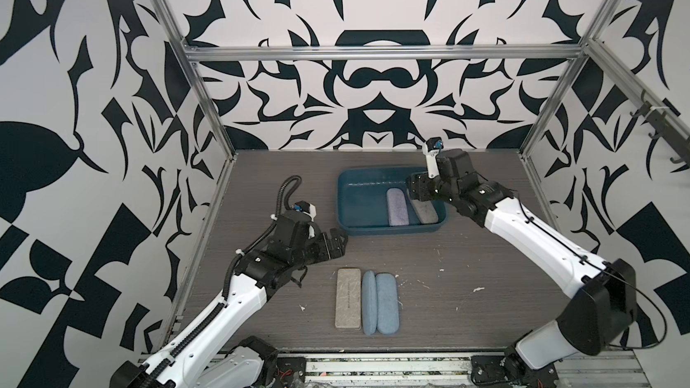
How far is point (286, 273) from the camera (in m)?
0.57
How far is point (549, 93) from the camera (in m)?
1.08
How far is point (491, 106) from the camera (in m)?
1.13
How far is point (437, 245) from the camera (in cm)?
98.4
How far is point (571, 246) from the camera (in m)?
0.48
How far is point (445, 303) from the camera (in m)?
0.87
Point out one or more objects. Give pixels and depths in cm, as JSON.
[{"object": "beige flat glasses case", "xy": [348, 298], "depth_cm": 83.9}, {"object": "aluminium cage frame", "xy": [632, 88], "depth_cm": 75.4}]
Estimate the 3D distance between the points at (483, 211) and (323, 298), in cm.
52.8
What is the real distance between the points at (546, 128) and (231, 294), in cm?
117.0
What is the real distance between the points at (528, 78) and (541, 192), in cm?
42.5
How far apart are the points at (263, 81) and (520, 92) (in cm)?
87.6
